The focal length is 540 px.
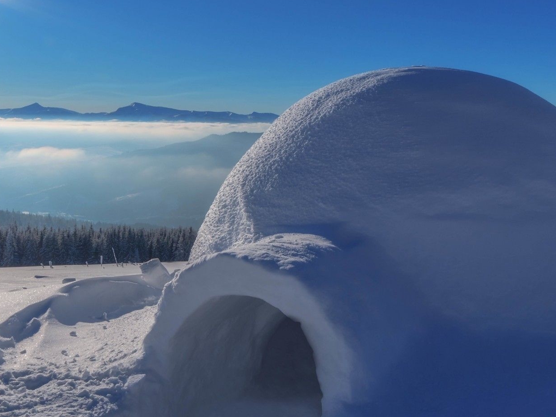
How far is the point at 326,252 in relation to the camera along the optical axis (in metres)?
5.46

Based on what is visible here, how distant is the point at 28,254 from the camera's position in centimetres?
3430

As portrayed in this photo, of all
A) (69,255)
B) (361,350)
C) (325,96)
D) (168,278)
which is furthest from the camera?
(69,255)

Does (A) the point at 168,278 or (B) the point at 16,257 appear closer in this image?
(A) the point at 168,278

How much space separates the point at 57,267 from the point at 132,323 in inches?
511

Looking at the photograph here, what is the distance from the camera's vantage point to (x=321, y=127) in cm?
697

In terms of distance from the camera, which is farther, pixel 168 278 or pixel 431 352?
pixel 168 278

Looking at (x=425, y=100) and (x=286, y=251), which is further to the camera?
(x=425, y=100)

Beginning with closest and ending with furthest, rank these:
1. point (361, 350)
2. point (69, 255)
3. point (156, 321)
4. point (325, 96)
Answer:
point (361, 350)
point (156, 321)
point (325, 96)
point (69, 255)

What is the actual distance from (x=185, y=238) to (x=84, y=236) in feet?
21.4

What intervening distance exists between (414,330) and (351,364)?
838mm

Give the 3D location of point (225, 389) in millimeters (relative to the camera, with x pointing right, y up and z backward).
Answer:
(-703, -2269, -7074)

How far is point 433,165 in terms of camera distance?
6207 millimetres

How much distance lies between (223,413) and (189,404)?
0.46m

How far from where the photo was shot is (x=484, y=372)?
5390 mm

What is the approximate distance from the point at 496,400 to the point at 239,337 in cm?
332

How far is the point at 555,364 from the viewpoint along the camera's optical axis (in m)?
5.58

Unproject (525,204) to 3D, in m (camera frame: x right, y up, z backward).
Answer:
(2.61, 0.07, -6.05)

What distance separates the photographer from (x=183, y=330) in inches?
236

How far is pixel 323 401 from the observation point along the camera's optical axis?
510cm

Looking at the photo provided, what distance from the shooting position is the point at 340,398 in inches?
198

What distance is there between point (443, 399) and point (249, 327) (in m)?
3.07

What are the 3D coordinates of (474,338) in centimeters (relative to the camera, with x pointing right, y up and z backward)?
(191, -125, -566)
